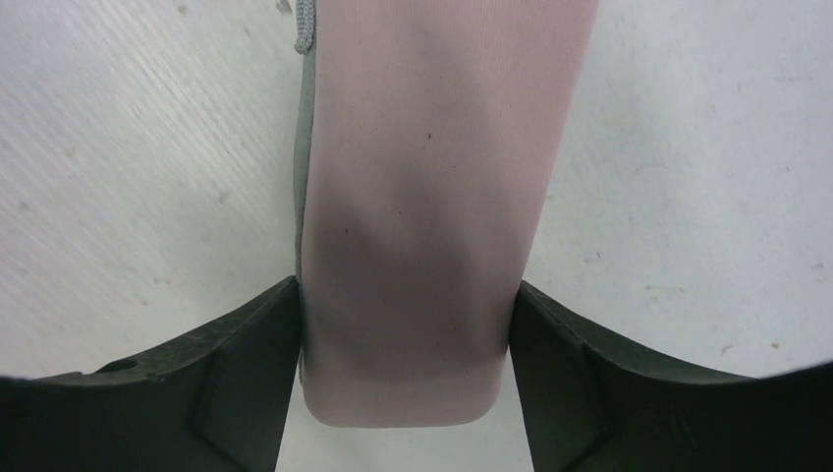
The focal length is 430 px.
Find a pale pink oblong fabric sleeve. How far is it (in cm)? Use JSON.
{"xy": [446, 74], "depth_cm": 10.3}
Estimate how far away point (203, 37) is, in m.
0.137
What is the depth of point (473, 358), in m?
0.130
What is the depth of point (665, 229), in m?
0.187
